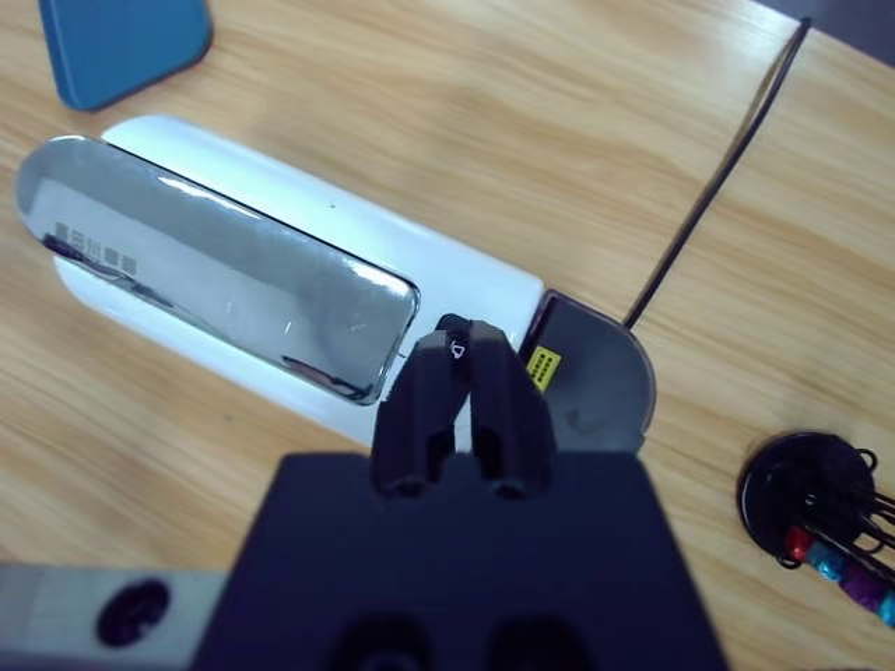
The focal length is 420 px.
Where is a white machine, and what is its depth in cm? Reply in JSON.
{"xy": [290, 285], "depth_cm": 15.4}
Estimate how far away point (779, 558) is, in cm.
33.9
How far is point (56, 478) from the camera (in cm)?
41.3
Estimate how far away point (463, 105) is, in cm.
36.2
